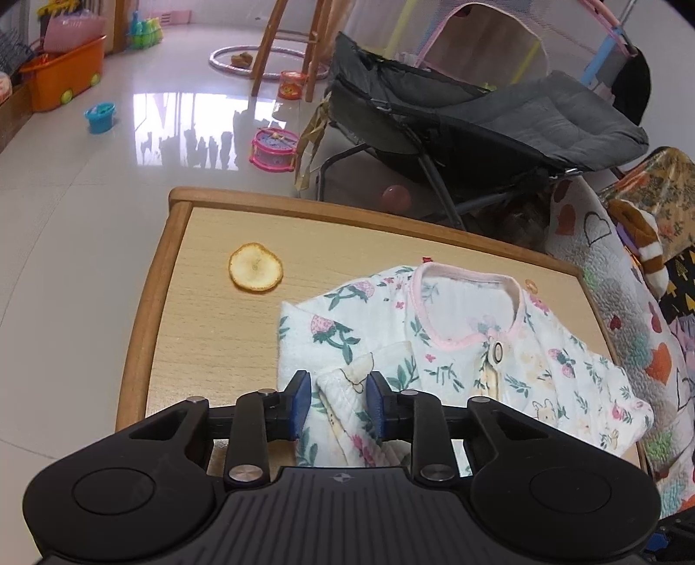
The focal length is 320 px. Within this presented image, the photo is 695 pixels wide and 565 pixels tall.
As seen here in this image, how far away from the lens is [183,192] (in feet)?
0.759

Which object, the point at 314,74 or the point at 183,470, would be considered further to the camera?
the point at 314,74

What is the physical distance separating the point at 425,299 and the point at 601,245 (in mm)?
911

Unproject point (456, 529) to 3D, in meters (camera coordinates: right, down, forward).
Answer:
(0.019, 0.039, 0.044)

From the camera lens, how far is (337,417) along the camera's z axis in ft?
0.486

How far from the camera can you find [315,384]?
15.8 centimetres

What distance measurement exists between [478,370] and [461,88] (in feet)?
3.240

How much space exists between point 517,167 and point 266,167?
778mm

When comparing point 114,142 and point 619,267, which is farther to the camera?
point 114,142

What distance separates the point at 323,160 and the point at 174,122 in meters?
0.682

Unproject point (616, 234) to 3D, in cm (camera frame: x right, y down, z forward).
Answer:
(90.6, -22.3, 78.4)

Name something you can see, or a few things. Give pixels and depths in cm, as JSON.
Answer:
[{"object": "stroller", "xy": [478, 126], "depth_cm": 52.3}, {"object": "round yellow slice", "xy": [255, 273], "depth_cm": 21.3}]

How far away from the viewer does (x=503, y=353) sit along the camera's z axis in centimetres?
23.4

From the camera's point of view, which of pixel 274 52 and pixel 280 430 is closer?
pixel 280 430

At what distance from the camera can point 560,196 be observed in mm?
928

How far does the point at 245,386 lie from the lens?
0.566 feet

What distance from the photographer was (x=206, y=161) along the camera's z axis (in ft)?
3.244

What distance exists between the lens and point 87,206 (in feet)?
2.424
